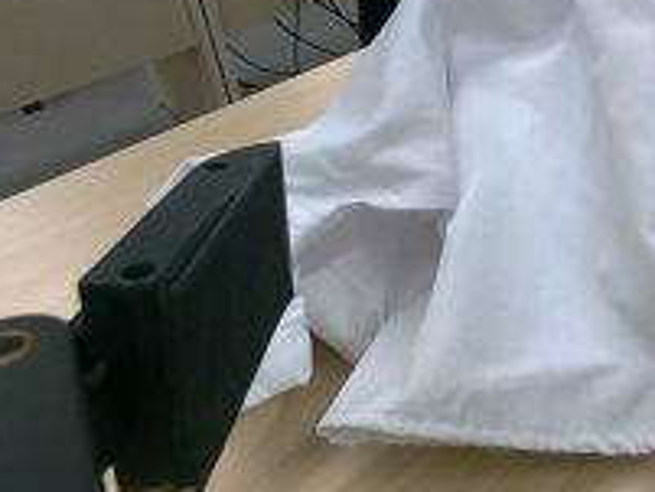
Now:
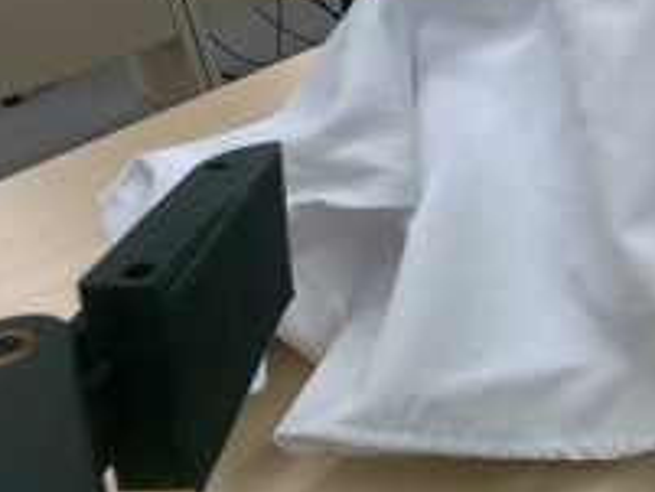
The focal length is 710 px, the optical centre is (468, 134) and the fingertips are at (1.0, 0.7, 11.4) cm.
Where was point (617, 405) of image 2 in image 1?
[645, 402]
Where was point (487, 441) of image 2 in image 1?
[523, 433]
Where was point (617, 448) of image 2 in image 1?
[646, 442]
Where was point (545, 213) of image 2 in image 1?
[576, 217]
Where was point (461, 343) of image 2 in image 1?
[498, 340]
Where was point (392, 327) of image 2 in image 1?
[432, 323]
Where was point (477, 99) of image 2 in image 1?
[509, 108]
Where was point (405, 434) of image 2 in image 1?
[446, 425]
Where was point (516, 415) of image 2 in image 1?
[550, 409]
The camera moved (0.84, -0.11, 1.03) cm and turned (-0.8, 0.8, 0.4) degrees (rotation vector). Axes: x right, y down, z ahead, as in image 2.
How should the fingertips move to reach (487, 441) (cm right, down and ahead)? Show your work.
In image 1: (523, 433)
Lens distortion: small
With the camera's turn undone = (523, 433) rotated by (0.8, -0.8, -0.4) degrees = (515, 421)
Disparity in x = 515 - 487 = 28 px
Pixels from centre = 515 - 468 = 47 px
Depth = (focal length × move right - pixels from centre × move ahead) / disparity = (710 × 0.84 - 47 × 1.03) / 28 = (596.4 - 48.41) / 28 = 547.99 / 28 = 19.6 cm
Right of the camera = (x - centre x) × depth / focal length = (487 - 468) × 19.6 / 710 = 0.5 cm
Down from the camera = (y - centre y) × depth / focal length = (441 - 134) × 19.6 / 710 = 8.5 cm
Offset = (right, down, depth) - fingertips = (0.5, 8.5, 19.6) - (1.0, 0.7, 11.4) = (-0.5, 7.8, 8.2) cm
Between the fingers? no
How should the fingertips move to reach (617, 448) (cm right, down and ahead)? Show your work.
In image 1: (646, 442)
Lens distortion: small
With the camera's turn undone = (646, 442) rotated by (0.8, -0.8, -0.4) degrees = (637, 428)
Disparity in x = 637 - 617 = 20 px
Pixels from centre = 637 - 468 = 169 px
Depth = (focal length × move right - pixels from centre × move ahead) / disparity = (710 × 0.84 - 169 × 1.03) / 20 = (596.4 - 174.07) / 20 = 422.33 / 20 = 21.1 cm
Right of the camera = (x - centre x) × depth / focal length = (617 - 468) × 21.1 / 710 = 4.4 cm
Down from the camera = (y - centre y) × depth / focal length = (448 - 134) × 21.1 / 710 = 9.3 cm
Offset = (right, down, depth) - fingertips = (4.4, 9.3, 21.1) - (1.0, 0.7, 11.4) = (3.4, 8.6, 9.7) cm
Between the fingers? no
